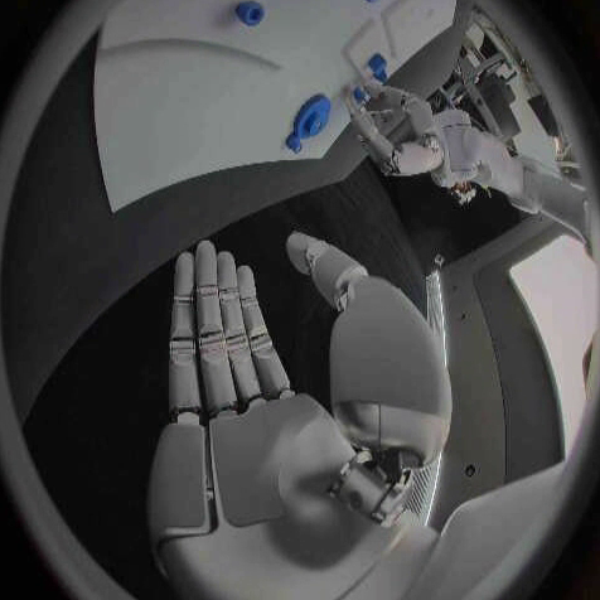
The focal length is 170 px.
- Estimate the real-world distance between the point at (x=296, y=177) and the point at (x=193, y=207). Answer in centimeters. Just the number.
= 26.7
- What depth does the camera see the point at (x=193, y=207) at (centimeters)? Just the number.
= 18.9
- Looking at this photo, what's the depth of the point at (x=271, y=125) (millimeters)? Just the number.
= 161
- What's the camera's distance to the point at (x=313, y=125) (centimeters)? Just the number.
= 18.4
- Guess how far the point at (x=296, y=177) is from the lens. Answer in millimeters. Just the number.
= 370
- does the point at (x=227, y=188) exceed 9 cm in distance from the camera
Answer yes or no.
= yes
